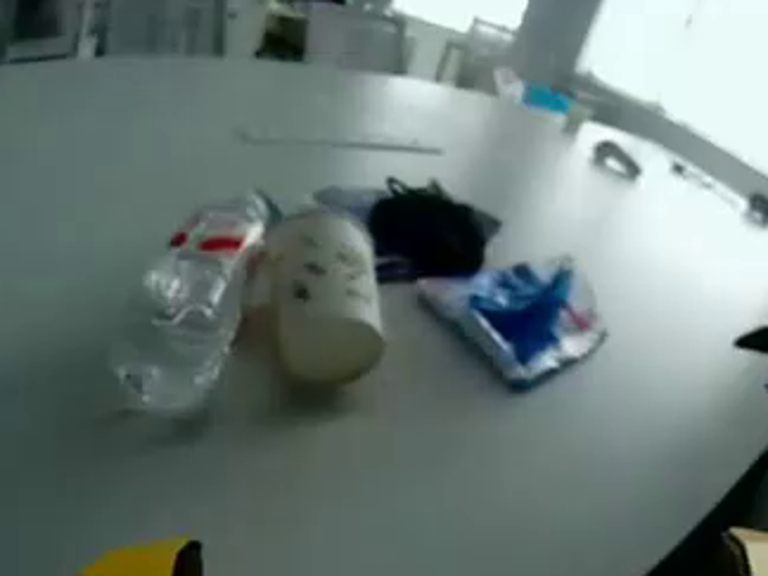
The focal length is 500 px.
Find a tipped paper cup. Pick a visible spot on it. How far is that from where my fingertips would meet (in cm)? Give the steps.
Where the fingertips would meet: pixel (434, 525), depth ≈ 12.4 cm
Tipped paper cup: pixel (323, 295), depth ≈ 24.2 cm
Forward = object depth − fingertip depth = 24.2 − 12.4 = 11.8 cm
Right of the fingertips ≈ -5.7 cm
Down from the fingertips ≈ -6.8 cm
Straight-line distance = √(forward² + right² + down²) = √(11.8² + (-5.7)² + (-6.8)²) = 14.8 cm
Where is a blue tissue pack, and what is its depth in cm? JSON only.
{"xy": [517, 318], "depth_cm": 34.9}
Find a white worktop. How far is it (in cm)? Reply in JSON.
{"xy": [423, 532], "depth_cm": 21.5}
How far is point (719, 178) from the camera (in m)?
2.223
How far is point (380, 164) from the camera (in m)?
0.587
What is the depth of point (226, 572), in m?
0.168
